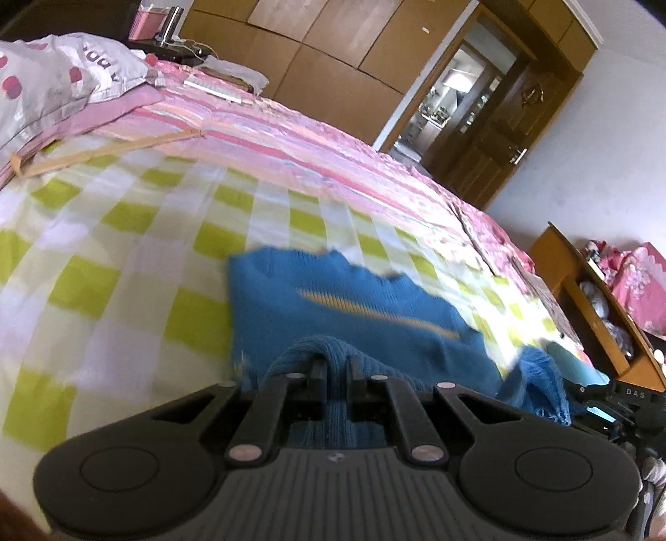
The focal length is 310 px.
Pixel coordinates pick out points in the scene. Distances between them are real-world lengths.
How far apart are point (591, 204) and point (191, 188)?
2.425 metres

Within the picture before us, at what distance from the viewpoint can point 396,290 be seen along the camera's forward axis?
0.409 meters

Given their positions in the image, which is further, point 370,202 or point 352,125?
point 352,125

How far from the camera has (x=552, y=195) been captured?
190.1 cm

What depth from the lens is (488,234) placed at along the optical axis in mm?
1130

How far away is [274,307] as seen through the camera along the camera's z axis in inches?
10.59

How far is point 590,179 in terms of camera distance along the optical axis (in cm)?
160.8

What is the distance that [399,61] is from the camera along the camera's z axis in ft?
5.626

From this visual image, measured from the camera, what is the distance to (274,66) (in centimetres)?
166.3

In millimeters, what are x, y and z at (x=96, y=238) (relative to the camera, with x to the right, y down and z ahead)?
(-229, -48, 231)

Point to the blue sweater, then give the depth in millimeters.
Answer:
(354, 325), 309 millimeters

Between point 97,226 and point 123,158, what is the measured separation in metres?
0.183

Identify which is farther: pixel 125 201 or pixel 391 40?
pixel 391 40

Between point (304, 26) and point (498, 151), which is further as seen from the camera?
point (498, 151)

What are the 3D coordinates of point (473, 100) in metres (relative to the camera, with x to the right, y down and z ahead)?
(1.954, -2.664, 3.488)

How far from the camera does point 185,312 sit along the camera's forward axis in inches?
9.30

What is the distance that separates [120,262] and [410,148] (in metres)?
5.494

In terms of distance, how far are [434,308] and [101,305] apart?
0.402 metres
